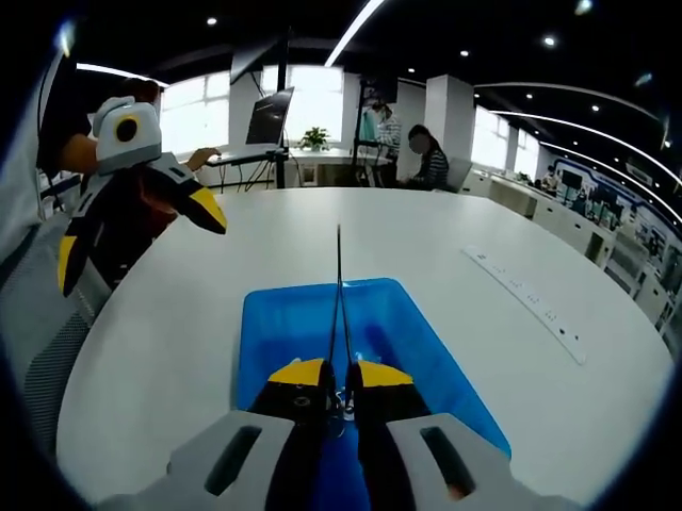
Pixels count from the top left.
Compute the depth of the white strip at 522,291 in camera coordinates.
Depth: 0.26 meters.
Pixel 375,158 and the container at 289,320: which of them is farther from the lens?
Pixel 375,158.
Is pixel 161,167 more distant from the camera than 0.08 meters?
Yes
Taking 0.5 meters as the threshold, is pixel 252,278 beyond it from the camera?
No
What's nearer the camera in this picture, pixel 387,149 or pixel 402,86?
The nearer one is pixel 387,149.
